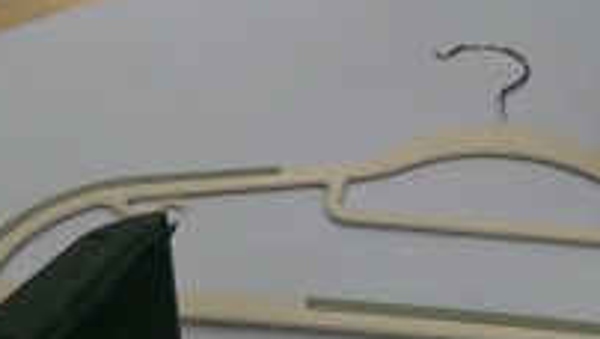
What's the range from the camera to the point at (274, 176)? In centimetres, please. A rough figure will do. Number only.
29

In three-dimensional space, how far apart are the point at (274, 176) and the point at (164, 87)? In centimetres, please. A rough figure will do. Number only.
10

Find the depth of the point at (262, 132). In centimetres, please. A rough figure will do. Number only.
32

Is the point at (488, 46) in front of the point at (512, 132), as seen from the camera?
no

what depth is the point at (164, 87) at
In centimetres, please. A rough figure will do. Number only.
36

